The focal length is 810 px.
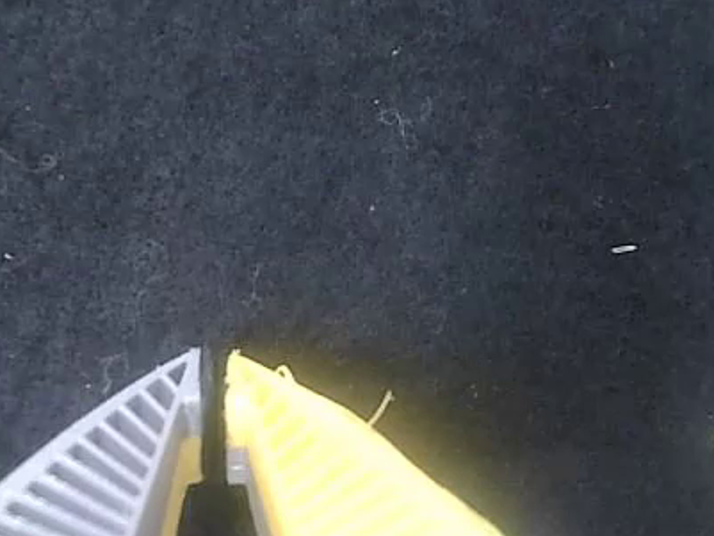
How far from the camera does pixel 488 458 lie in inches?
5.70

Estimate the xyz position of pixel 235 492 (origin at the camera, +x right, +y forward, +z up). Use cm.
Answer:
(-2.0, 13.4, -3.7)

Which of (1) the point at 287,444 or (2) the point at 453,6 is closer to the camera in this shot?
(1) the point at 287,444

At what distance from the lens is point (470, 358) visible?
145mm

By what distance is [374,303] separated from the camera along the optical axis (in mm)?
145

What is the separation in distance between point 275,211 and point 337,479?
5.7 cm

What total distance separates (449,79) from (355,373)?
5.6 centimetres

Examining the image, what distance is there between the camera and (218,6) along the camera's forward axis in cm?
14.1

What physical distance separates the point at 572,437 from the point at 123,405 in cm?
8.2

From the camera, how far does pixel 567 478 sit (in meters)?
0.152

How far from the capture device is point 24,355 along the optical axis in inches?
5.36

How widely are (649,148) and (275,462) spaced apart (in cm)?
9.2

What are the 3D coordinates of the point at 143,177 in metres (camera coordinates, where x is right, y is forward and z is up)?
(-0.038, 0.142, 0.016)

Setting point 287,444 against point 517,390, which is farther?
point 517,390

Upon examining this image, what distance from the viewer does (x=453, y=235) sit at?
0.496ft

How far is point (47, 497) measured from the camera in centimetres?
9.7

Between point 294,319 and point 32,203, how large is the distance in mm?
50

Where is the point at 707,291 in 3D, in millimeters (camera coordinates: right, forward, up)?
(64, 154, -4)

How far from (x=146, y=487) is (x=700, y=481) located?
103mm

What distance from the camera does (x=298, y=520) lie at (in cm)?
9.8
